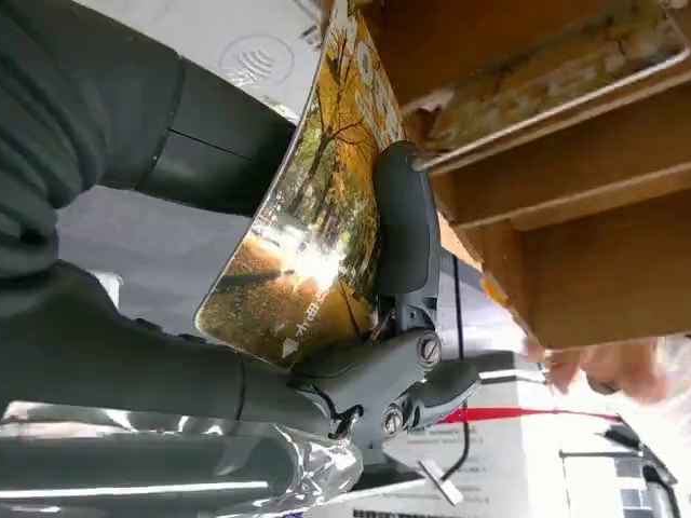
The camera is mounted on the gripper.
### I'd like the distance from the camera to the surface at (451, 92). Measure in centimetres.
About 13.7cm

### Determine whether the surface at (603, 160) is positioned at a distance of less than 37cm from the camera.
Yes

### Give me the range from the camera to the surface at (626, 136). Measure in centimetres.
About 14.6cm

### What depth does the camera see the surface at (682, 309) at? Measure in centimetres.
About 18.1cm

